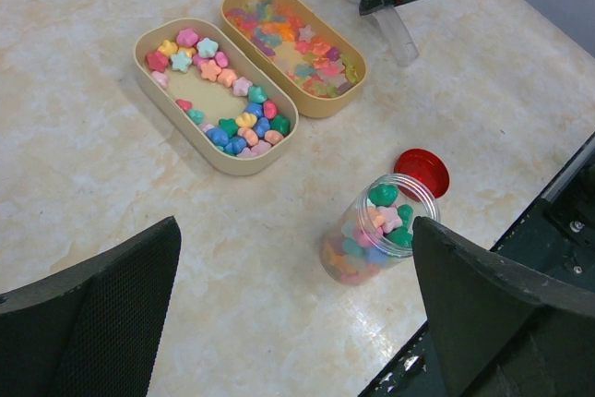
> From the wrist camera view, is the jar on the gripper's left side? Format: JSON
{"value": false}
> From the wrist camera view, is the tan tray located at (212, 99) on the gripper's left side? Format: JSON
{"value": true}
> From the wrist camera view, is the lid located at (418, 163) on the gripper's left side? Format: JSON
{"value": false}
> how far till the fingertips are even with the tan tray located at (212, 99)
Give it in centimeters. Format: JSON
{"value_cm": 27.2}
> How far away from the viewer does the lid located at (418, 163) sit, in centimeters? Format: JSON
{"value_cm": 46.4}
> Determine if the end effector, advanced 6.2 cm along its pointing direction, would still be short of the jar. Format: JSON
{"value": true}
